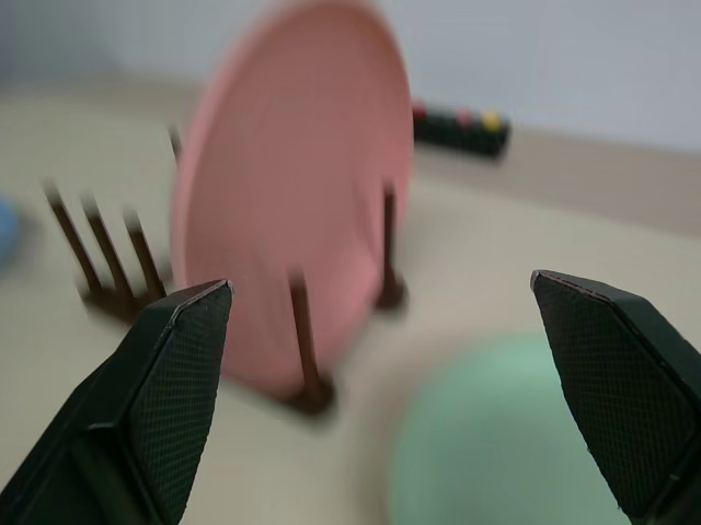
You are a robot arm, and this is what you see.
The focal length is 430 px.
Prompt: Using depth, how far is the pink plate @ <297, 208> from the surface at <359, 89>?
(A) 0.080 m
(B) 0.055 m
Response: (A) 0.080 m

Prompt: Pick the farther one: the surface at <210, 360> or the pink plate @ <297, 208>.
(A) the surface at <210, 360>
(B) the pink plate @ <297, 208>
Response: (B) the pink plate @ <297, 208>

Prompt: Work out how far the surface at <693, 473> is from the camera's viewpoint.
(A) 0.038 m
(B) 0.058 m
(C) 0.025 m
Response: (B) 0.058 m

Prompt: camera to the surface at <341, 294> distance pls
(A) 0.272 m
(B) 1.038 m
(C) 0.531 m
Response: (A) 0.272 m

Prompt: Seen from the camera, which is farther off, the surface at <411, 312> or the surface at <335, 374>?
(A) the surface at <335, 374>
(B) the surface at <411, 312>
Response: (B) the surface at <411, 312>

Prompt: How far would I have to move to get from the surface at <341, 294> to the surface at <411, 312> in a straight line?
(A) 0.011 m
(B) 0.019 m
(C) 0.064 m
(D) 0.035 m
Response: (C) 0.064 m

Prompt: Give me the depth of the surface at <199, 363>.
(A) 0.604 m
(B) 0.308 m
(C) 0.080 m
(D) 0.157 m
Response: (C) 0.080 m

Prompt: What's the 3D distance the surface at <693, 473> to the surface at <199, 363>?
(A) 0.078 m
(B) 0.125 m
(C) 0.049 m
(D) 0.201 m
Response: (A) 0.078 m

